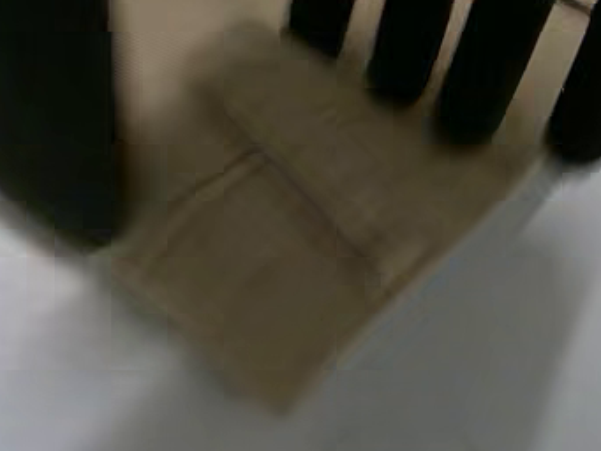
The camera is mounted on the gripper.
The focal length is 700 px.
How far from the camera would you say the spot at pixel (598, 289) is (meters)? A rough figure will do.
Looks like 0.18 m.
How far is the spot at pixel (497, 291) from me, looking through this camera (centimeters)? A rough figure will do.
About 17 cm.
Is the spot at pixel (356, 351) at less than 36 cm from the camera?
Yes.
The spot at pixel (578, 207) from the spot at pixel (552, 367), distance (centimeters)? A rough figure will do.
I get 6 cm.
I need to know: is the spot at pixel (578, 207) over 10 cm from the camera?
Yes.
